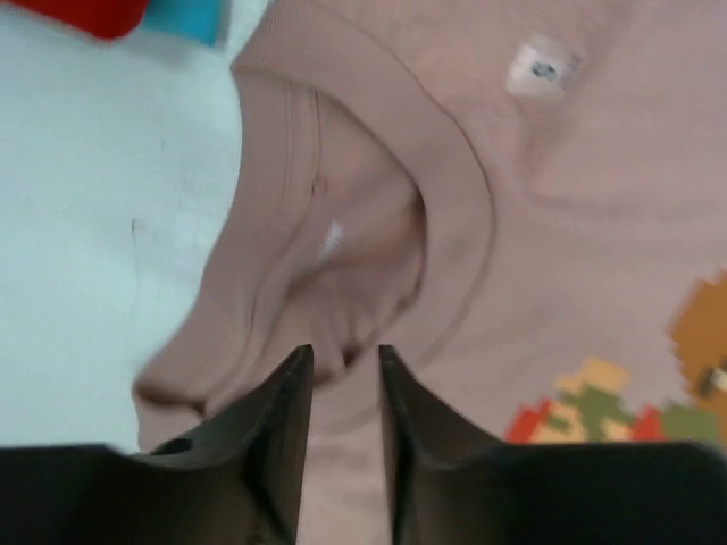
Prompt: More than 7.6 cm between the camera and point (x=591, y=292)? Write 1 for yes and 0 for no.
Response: 1

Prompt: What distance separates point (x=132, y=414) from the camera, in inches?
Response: 8 in

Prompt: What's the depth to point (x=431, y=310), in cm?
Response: 18 cm

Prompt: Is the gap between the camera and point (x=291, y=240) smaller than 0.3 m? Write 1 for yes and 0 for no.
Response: 1

